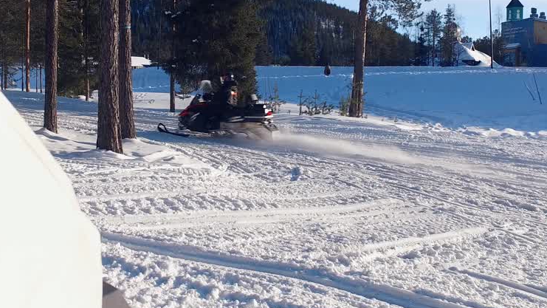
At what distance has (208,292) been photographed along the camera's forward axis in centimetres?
376

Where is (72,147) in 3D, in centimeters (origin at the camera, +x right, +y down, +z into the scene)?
(-329, -11, 907)

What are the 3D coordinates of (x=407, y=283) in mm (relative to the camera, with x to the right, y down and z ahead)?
(916, 881, 4057)

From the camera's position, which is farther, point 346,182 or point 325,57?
point 325,57

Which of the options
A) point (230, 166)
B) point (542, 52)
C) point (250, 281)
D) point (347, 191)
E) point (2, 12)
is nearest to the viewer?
point (250, 281)

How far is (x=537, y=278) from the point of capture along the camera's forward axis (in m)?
4.33

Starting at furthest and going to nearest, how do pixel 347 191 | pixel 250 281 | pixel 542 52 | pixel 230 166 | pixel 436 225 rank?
pixel 542 52 > pixel 230 166 > pixel 347 191 > pixel 436 225 > pixel 250 281

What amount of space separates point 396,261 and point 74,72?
27877 millimetres

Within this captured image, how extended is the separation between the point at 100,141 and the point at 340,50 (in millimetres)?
69202

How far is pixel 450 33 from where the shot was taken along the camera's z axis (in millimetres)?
74224

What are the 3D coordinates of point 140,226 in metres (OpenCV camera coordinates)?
(-1.23, 0.67, 5.23)

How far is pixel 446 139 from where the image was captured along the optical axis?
13159 mm

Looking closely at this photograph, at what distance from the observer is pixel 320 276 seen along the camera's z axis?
13.6ft

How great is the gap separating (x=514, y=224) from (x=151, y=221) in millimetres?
3616

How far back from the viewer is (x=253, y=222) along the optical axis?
18.4 feet

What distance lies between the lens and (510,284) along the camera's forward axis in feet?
13.6

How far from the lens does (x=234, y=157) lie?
10.0 m

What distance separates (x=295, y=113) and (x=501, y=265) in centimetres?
1596

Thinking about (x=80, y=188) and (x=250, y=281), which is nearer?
(x=250, y=281)

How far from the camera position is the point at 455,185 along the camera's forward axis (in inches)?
312

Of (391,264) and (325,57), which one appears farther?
(325,57)

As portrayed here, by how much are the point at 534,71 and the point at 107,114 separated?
2530 centimetres

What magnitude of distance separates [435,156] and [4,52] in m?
34.7
